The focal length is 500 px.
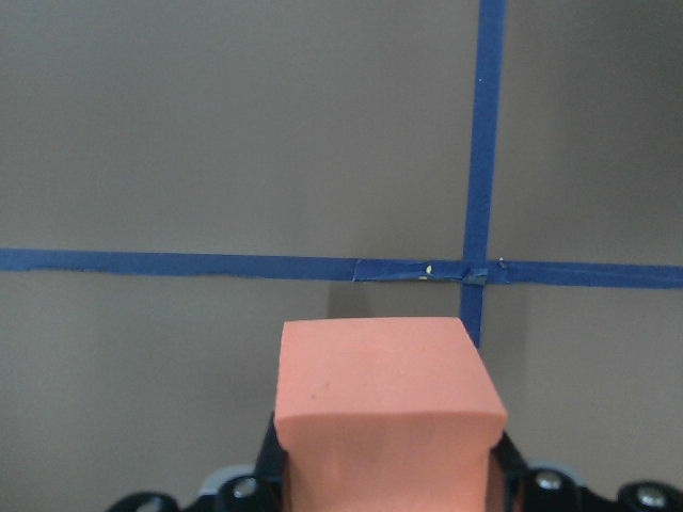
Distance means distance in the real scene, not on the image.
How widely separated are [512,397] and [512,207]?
8.2 centimetres

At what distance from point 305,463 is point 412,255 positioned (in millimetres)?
98

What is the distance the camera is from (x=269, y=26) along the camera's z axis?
0.206 metres

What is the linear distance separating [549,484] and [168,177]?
0.591 ft

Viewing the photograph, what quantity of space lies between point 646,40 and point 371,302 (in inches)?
6.13

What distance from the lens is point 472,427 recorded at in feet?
0.468

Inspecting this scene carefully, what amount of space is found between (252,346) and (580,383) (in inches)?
5.64

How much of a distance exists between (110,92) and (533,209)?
186 millimetres

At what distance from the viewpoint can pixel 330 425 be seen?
145 mm

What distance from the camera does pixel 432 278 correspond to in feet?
0.693

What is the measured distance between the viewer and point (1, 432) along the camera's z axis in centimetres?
22.6

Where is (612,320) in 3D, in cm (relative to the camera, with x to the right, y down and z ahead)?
(11.5, 2.7, 21.1)

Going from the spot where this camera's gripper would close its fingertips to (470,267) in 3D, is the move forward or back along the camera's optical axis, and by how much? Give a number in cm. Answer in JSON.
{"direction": "forward", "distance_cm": 5.0}

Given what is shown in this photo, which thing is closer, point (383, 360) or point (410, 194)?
point (383, 360)

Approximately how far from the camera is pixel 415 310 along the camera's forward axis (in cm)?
21.4

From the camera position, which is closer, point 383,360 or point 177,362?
point 383,360

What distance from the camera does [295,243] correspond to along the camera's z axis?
213 millimetres

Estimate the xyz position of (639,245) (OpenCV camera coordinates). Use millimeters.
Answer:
(125, -5, 208)

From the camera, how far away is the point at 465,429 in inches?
5.63

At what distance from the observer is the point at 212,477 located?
8.44 inches

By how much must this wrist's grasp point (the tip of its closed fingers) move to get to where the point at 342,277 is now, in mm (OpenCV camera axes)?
(-13, -49, 53)

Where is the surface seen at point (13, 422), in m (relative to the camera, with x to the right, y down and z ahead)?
(-0.151, 0.076, 0.225)

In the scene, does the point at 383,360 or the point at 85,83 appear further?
the point at 85,83

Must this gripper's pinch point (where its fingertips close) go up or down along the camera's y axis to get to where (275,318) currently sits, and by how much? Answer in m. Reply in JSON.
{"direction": "up", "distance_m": 0.031}

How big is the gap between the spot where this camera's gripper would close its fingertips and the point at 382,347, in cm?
2.9
